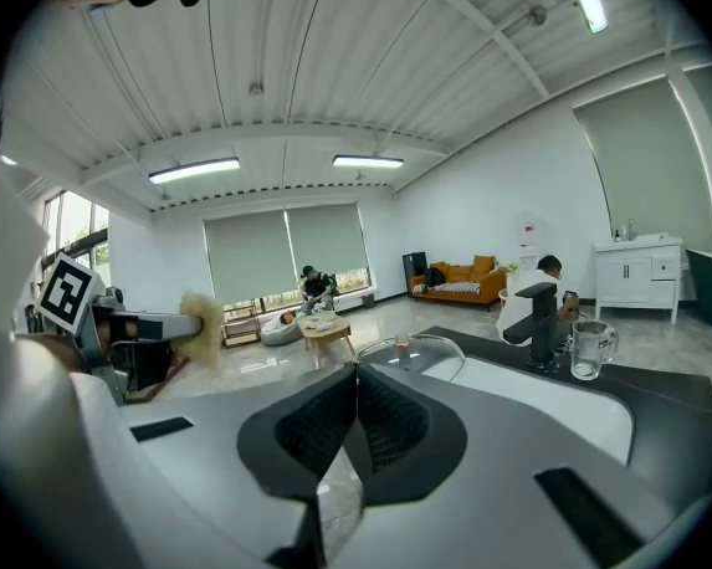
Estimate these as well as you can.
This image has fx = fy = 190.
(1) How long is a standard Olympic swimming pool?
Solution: 50 metres
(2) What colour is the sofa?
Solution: Orange
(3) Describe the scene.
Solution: A gripper with dark fingers reaches over a counter with a white sink in a bright, open room. A clear glass mug stands on the counter, and another device holding a pale, fuzzy object is on the left. In the background there are people, a sofa, a low table and large windows with blinds.
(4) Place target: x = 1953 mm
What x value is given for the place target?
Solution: The given x value is 1953 mm.
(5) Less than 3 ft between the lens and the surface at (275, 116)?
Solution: No
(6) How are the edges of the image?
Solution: Dark and curved, with fisheye distortion
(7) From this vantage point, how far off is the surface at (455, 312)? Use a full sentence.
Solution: The range from the camera to the surface at (455, 312) is 8.8 ft.
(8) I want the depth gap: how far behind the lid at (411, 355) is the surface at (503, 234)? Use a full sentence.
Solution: The surface at (503, 234) sits deeper in the scene than the lid at (411, 355), by 6.1 ft.
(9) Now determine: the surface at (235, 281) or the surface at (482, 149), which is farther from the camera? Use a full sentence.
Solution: Of the surface at (235, 281) and the surface at (482, 149), the one farther from the camera is the surface at (235, 281).
